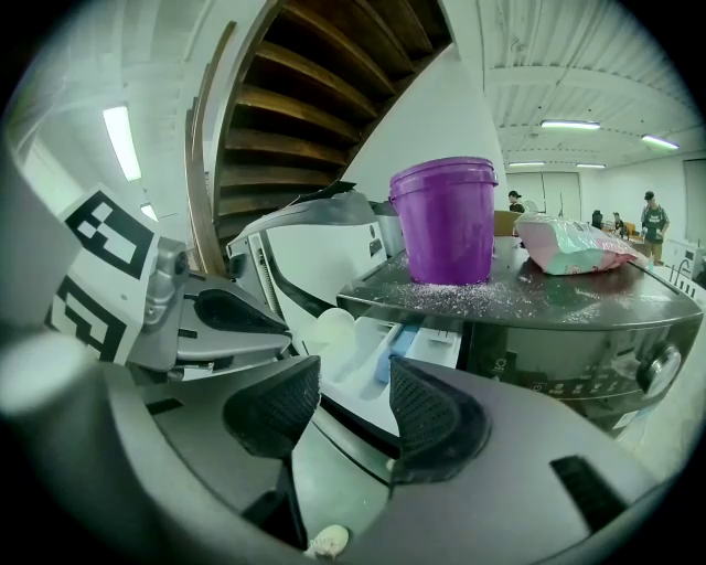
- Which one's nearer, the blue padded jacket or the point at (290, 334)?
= blue padded jacket not visible
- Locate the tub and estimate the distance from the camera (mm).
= (447, 217), 188 millimeters
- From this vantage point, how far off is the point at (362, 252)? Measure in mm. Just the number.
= 562
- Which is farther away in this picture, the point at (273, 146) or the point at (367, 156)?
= point at (367, 156)
